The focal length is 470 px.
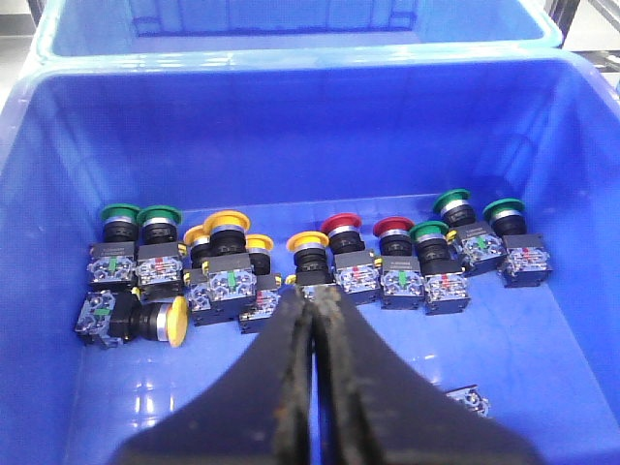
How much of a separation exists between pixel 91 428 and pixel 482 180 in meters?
0.407

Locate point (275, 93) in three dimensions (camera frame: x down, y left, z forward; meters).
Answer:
(-0.091, 0.027, 0.368)

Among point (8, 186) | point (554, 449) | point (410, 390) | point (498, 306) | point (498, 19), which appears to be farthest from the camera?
point (498, 19)

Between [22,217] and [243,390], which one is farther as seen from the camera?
[22,217]

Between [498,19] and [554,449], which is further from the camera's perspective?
[498,19]

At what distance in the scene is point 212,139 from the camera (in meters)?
0.395

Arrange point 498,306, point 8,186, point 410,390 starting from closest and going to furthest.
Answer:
point 410,390 → point 8,186 → point 498,306

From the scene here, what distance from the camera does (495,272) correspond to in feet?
1.435

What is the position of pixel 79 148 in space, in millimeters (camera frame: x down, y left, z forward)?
(-49, 182, 378)

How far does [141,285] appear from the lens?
377mm

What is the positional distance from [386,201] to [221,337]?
21.2cm

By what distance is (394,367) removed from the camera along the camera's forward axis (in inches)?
2.97

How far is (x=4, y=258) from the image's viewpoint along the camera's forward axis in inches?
10.60

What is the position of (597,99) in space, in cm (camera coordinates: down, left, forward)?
(-8.3, -21.4, 35.8)

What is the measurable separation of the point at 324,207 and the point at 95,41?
10.96 inches

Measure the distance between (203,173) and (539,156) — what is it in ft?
0.990

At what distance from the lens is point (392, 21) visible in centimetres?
68.0

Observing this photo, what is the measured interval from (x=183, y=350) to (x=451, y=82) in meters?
0.303

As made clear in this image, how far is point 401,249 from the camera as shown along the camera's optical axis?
0.415m

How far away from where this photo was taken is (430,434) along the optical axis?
0.055 metres

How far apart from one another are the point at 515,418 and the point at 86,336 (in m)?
0.326

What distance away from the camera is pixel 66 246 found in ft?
1.164
